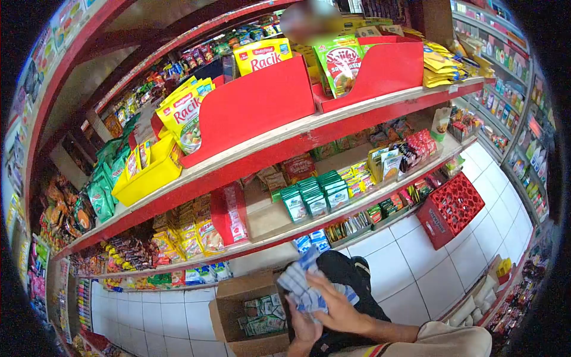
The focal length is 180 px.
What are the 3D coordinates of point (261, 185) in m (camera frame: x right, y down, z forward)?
(-0.085, 0.032, 0.766)

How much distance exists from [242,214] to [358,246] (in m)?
0.71

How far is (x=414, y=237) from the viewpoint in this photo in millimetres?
862

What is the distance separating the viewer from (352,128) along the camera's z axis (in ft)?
1.17

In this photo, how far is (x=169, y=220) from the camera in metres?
0.67

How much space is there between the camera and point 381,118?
1.158ft

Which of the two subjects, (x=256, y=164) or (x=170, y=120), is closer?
(x=170, y=120)

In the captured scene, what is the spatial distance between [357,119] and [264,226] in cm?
49.1

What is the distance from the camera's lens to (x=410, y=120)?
0.74m

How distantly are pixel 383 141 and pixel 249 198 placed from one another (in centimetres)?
66.3

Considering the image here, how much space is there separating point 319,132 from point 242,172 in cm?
17.5

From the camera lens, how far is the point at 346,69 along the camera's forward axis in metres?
0.32

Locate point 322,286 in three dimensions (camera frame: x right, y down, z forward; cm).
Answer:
(7.8, 20.8, 29.9)

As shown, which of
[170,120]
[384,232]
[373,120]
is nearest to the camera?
[170,120]

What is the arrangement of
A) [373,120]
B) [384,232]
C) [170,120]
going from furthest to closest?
[384,232], [373,120], [170,120]

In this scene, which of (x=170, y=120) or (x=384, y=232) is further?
(x=384, y=232)

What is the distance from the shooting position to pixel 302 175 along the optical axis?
753 mm

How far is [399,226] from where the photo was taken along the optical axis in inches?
36.41

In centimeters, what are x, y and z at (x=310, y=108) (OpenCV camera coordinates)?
(5.8, -13.8, 34.3)

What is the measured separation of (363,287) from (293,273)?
728 mm

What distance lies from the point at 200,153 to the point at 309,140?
0.24 metres

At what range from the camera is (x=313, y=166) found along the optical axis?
75.2 cm
